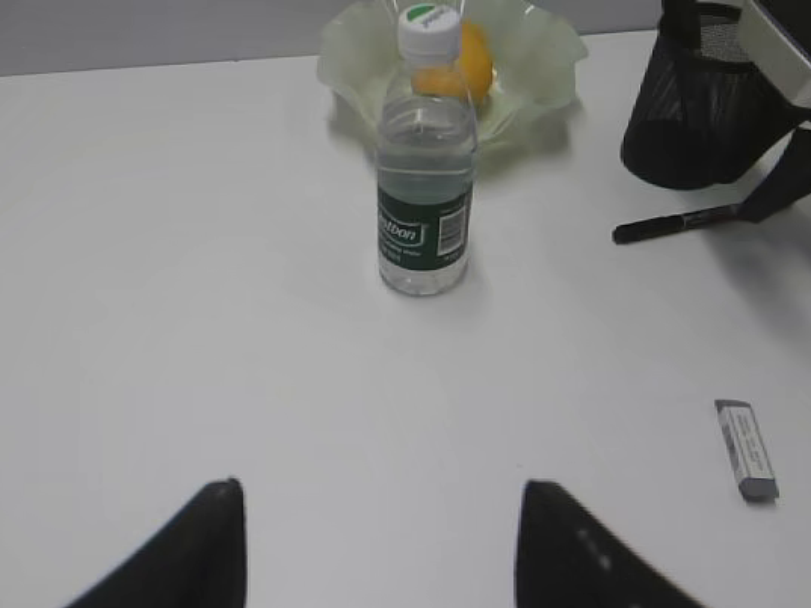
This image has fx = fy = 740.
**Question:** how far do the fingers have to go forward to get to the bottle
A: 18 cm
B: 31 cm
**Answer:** B

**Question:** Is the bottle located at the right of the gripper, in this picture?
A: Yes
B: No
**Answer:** A

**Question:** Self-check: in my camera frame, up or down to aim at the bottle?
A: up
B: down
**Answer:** A

